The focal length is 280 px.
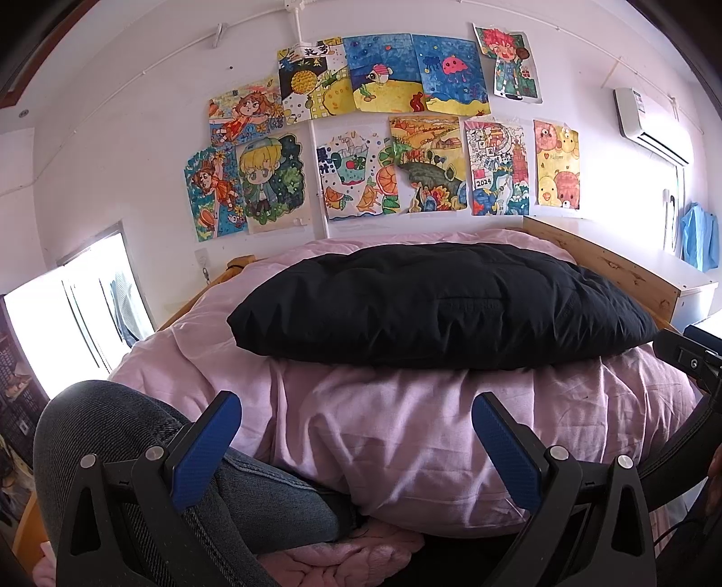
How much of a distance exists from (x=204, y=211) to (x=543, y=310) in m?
1.17

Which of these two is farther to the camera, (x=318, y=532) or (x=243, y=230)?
(x=243, y=230)

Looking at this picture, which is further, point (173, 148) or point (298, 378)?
point (173, 148)

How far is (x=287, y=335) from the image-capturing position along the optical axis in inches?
9.06

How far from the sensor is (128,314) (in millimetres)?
1202

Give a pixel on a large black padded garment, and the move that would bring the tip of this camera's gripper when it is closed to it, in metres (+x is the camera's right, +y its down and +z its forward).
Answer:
(433,307), offset (0.065, -0.040, 0.097)

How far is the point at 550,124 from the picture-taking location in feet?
2.41

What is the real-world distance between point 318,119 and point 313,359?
92.2 centimetres

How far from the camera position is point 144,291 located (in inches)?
44.85

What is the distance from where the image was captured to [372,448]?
233 mm

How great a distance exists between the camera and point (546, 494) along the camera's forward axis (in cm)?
4.6

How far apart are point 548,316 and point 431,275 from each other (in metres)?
0.12

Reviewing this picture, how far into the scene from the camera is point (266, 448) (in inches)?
9.89

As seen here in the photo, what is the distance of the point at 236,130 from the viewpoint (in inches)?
31.94

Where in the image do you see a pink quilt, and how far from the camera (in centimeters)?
[406,429], 23.7 centimeters

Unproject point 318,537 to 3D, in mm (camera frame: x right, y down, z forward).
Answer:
(-38, 224, 211)

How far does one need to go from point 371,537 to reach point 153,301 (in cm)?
144.6

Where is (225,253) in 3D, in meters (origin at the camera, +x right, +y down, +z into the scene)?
(-0.541, -0.250, 1.043)

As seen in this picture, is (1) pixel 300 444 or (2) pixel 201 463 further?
(1) pixel 300 444

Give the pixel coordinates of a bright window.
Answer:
(68,316)
